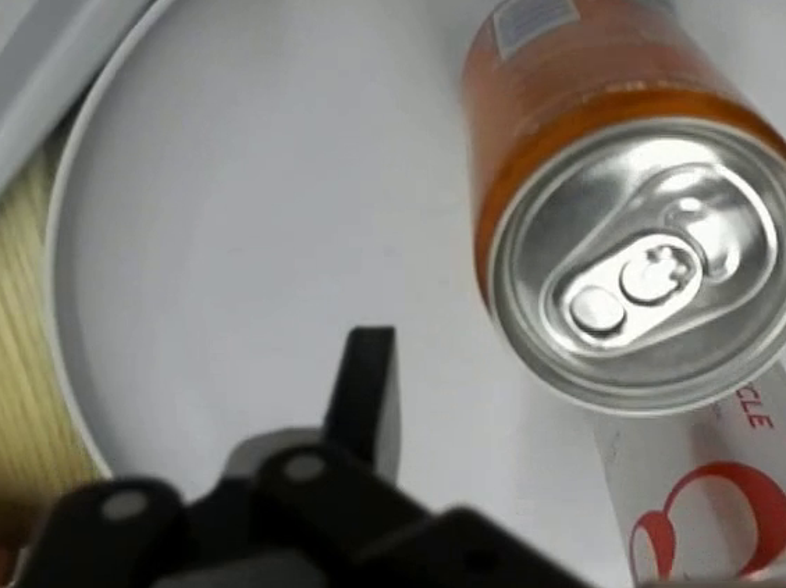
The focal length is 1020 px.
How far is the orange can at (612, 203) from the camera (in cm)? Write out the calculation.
Actual size ~ 5.2 cm
Endpoints: (489, 314), (737, 93)
Size in pixels = sqrt((737 - 489)**2 + (314 - 93)**2) = 332 px
Distance = focal length * actual size / size in pixels = 1020 * 5.2 / 332 = 16.0 cm
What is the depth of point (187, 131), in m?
0.253
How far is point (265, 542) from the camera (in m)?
0.108
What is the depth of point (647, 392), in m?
0.174
